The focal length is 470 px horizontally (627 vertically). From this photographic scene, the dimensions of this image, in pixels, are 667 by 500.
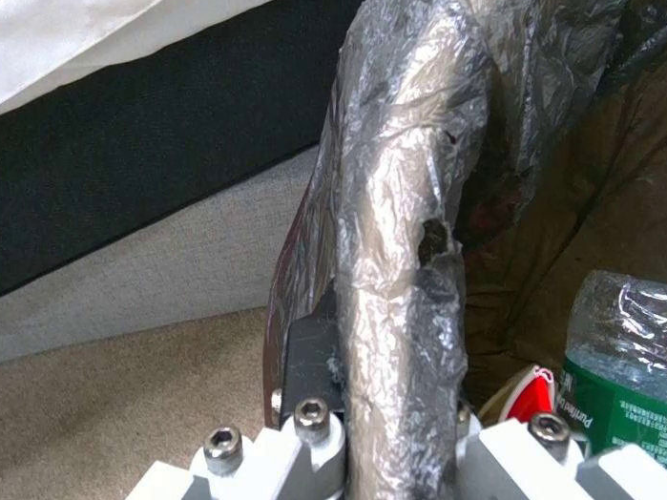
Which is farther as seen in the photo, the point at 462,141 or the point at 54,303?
the point at 54,303

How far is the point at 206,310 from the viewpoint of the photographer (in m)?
0.603

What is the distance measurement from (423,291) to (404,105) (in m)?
0.033

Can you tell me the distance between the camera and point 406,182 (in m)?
0.107

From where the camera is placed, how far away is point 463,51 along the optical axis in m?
0.114

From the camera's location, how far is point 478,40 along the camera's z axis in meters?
0.115

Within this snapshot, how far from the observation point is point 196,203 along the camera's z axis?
1.543 ft

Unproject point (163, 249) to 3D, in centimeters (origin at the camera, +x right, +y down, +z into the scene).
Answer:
(-18.9, 0.0, 51.0)

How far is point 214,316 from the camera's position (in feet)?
2.019

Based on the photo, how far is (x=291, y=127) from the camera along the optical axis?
450 mm

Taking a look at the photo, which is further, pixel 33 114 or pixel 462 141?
pixel 33 114

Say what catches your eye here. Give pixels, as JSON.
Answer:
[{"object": "plastic bottle", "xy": [648, 381]}]

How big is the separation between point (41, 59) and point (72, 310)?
35.2 cm

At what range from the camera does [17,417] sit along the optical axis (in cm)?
56.4

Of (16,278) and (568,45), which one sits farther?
(16,278)

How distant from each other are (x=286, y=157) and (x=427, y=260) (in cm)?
38.3

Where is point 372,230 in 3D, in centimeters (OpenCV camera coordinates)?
(0.9, -0.3, 10.4)

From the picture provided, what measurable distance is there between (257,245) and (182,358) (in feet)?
0.533
